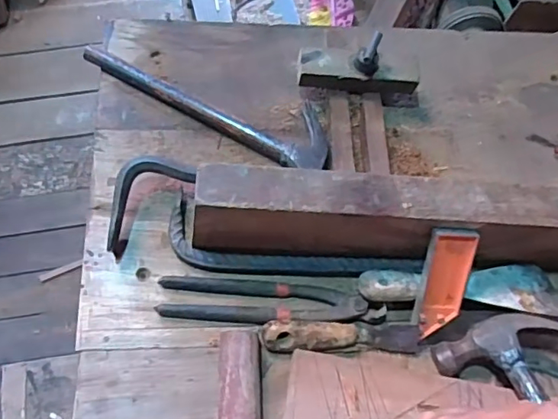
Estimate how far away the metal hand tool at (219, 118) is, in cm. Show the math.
Opposite edges: (83, 58), (318, 120)
Physical span across the view ≈ 28.8 cm
Apparent span = √((318 - 83)² + (120 - 58)²) = 243 px
Focal length ≈ 530 px
Depth = focal length × physical span / apparent span = 530 × 28.8 / 243 = 62.8 cm
